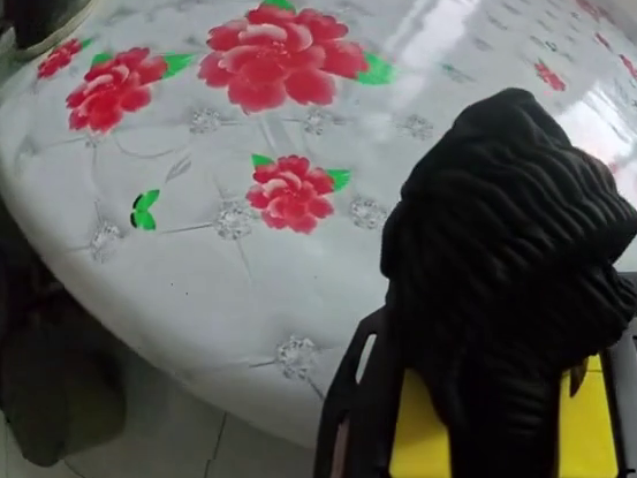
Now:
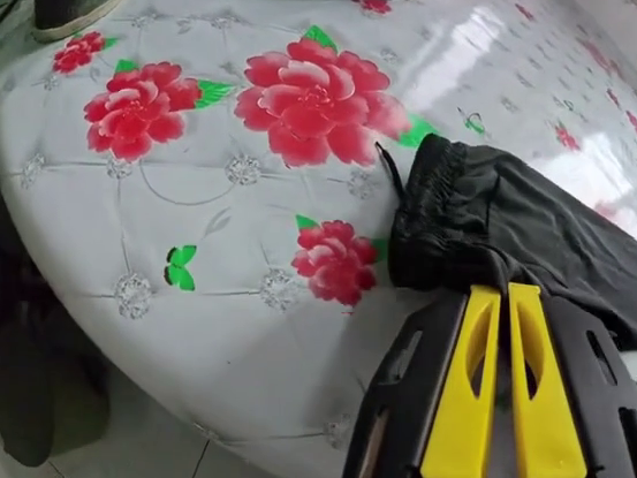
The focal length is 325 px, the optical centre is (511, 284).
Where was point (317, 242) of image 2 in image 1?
[272, 176]
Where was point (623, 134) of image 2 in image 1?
[617, 75]
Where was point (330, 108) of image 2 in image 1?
[287, 59]
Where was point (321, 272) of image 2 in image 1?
[275, 203]
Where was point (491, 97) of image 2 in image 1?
[461, 38]
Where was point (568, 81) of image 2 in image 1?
[550, 24]
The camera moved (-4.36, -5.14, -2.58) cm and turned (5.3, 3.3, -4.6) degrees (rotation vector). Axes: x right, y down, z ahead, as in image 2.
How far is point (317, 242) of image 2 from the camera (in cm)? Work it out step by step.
Match in image 1: (272, 176)
Lens distortion: too large to triangulate
Depth ≈ 24.2 cm
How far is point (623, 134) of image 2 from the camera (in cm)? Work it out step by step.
Match in image 1: (617, 75)
Lens distortion: too large to triangulate
Depth ≈ 94.6 cm
